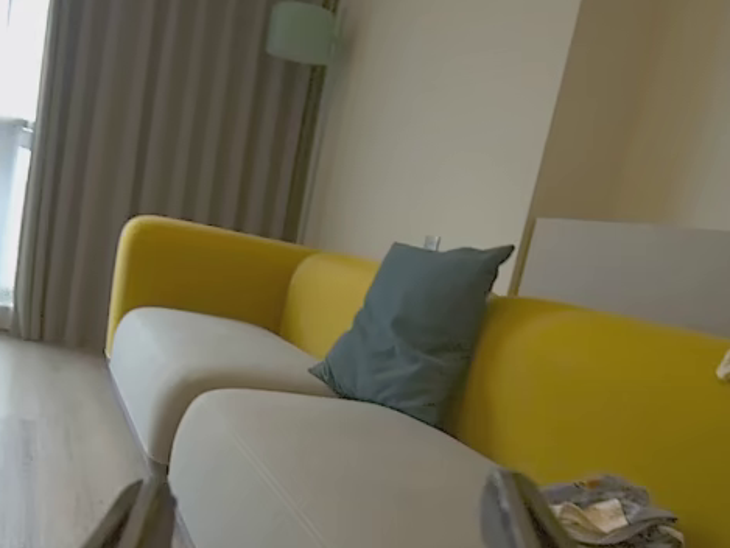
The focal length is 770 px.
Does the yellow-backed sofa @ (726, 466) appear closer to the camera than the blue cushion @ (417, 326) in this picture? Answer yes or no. Yes.
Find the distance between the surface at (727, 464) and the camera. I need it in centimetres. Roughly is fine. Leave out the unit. 104
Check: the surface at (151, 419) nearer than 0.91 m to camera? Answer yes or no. No.
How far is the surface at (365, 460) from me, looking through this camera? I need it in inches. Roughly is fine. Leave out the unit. 48
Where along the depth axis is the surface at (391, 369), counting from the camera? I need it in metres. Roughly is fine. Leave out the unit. 1.66
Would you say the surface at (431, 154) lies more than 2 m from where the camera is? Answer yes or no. Yes.
